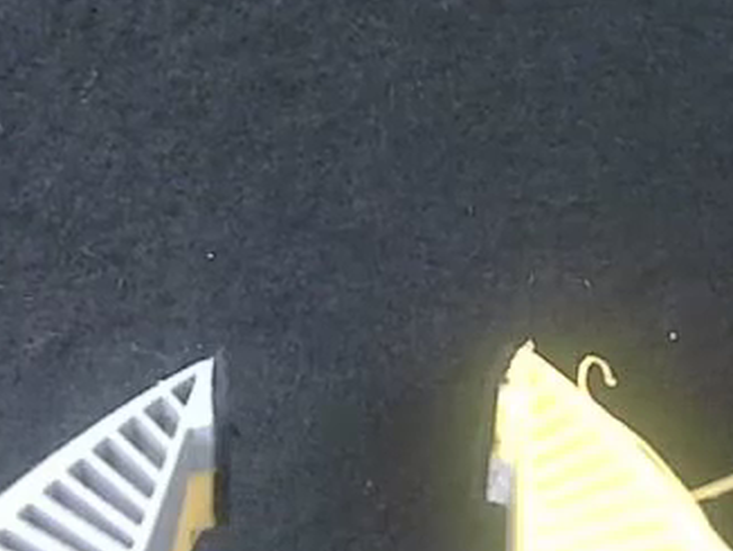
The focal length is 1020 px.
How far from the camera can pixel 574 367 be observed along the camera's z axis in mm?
195

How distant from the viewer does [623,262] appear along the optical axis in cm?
20.5

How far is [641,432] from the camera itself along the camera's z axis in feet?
0.632

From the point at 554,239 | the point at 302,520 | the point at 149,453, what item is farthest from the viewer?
the point at 554,239

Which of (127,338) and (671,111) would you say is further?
(671,111)

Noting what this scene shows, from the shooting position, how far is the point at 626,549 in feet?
0.312

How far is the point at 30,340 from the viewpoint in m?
0.182

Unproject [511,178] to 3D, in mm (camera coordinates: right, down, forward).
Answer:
(29, -20, 208)

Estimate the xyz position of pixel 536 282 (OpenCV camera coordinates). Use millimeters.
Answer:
(33, 1, 200)

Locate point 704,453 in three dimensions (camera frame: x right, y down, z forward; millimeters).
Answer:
(63, 33, 193)

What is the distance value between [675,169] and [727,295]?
0.028m

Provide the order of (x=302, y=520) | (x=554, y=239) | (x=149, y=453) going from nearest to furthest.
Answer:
(x=149, y=453)
(x=302, y=520)
(x=554, y=239)

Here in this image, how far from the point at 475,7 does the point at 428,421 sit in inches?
3.60

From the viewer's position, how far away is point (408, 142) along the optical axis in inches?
8.14

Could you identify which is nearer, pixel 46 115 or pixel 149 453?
pixel 149 453

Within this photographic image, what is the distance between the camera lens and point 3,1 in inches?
8.06

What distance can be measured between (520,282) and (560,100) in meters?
0.043

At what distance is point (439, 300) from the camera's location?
0.644ft

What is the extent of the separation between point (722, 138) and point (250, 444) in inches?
4.64

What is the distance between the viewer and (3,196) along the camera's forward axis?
7.51 inches

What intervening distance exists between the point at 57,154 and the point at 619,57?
11.9 centimetres

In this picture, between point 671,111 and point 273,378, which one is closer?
point 273,378

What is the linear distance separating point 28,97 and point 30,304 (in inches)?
1.69
